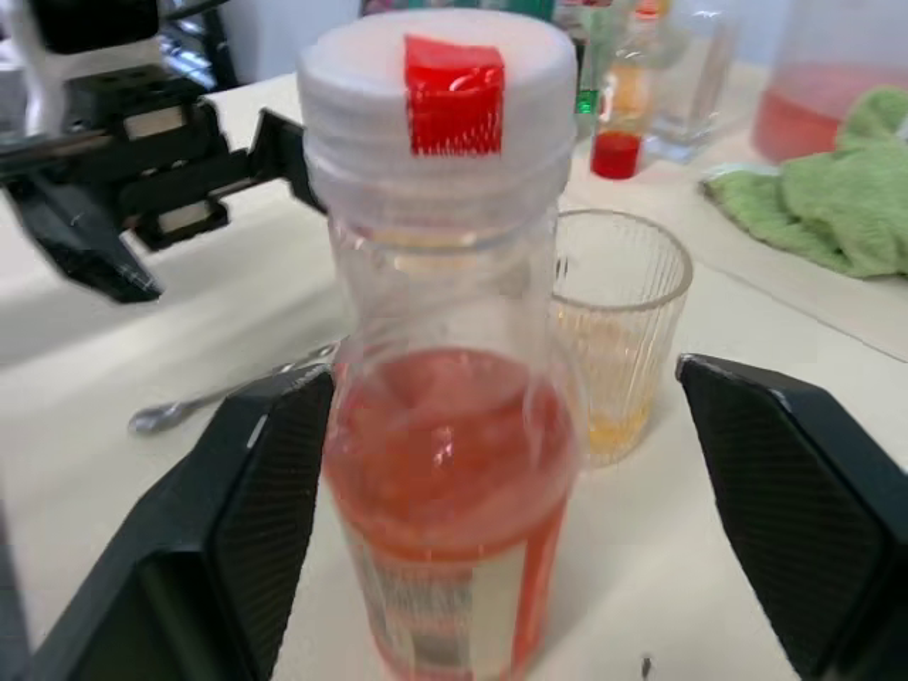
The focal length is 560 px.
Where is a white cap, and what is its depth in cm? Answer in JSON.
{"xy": [371, 178], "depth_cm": 7.3}
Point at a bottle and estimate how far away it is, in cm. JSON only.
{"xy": [629, 88], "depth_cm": 41.8}
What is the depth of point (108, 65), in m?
0.201
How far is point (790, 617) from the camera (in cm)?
7.2
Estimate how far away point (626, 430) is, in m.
0.239
